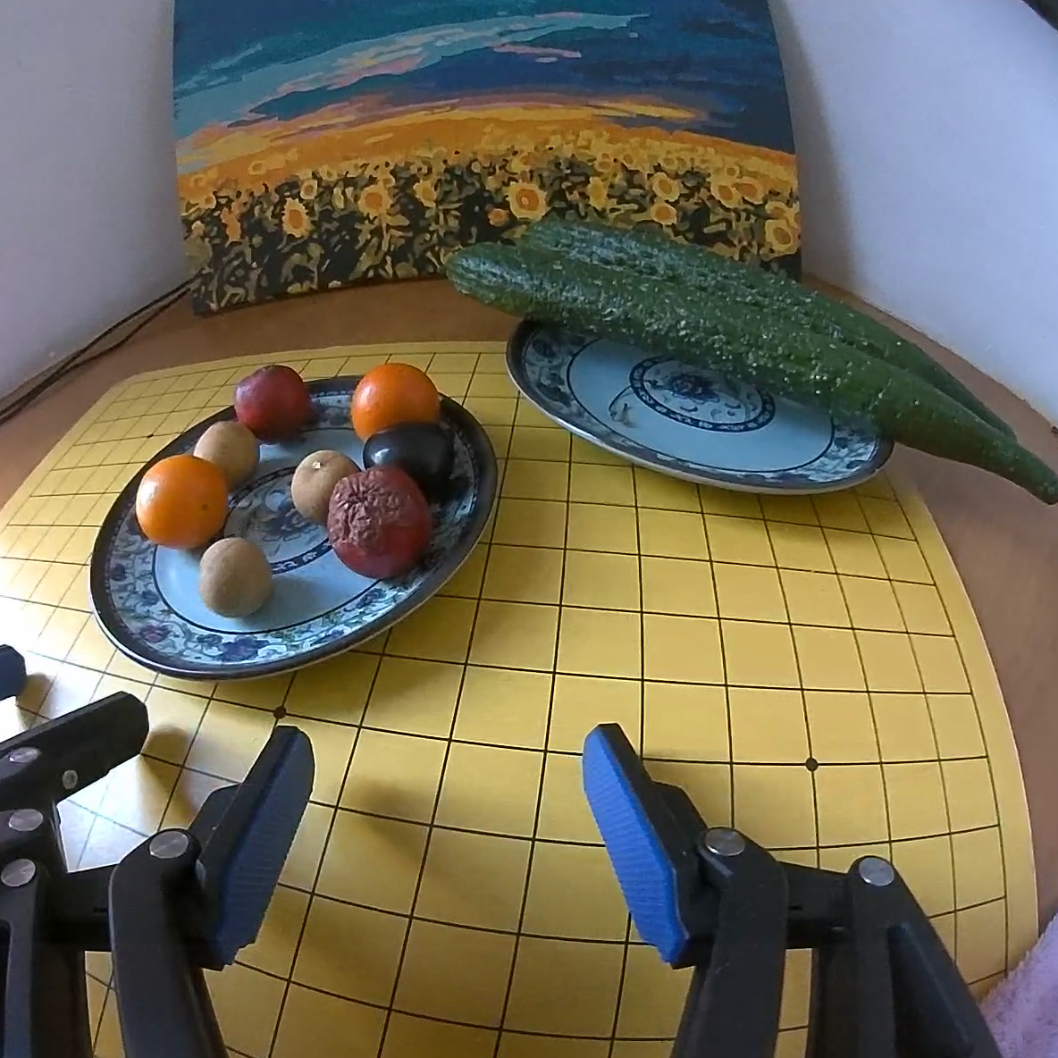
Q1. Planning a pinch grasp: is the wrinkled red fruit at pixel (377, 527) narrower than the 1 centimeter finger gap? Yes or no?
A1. no

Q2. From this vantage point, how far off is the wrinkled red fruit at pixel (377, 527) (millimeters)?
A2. ~143 millimeters

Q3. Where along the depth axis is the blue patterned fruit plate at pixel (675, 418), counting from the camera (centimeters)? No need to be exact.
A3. ~20 centimeters

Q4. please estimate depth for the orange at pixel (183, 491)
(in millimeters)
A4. ~163 millimeters

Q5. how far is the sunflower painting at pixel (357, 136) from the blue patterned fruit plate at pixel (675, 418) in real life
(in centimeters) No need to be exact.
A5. ~32 centimeters

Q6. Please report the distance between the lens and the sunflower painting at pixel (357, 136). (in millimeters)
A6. ~296 millimeters

